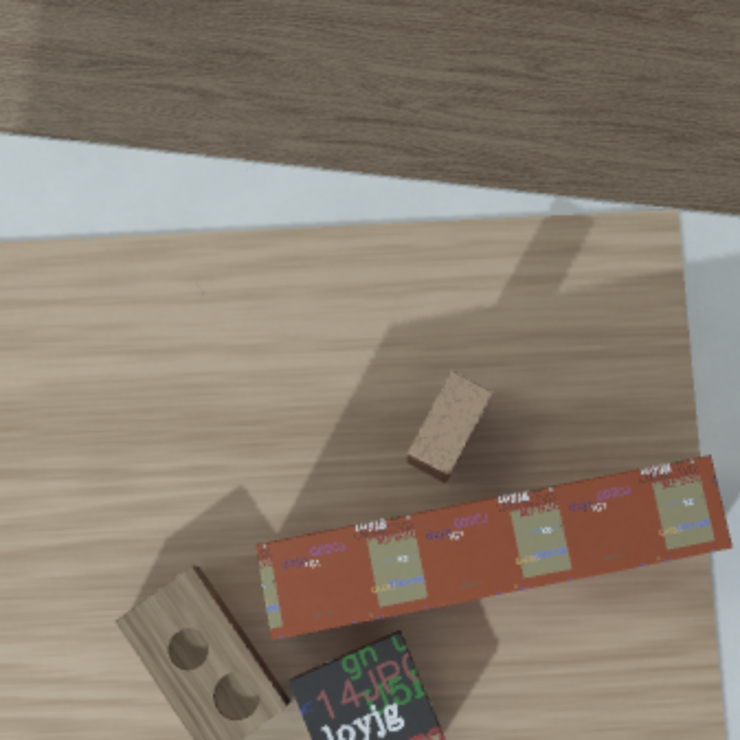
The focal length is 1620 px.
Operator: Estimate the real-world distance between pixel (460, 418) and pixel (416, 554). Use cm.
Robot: 7 centimeters
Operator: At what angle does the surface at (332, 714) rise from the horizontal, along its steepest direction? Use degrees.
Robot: 0°
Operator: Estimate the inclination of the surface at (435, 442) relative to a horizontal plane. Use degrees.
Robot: 0°
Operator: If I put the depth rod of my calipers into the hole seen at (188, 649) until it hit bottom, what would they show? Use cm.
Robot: 1 centimeter
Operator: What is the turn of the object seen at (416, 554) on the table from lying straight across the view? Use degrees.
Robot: 11°
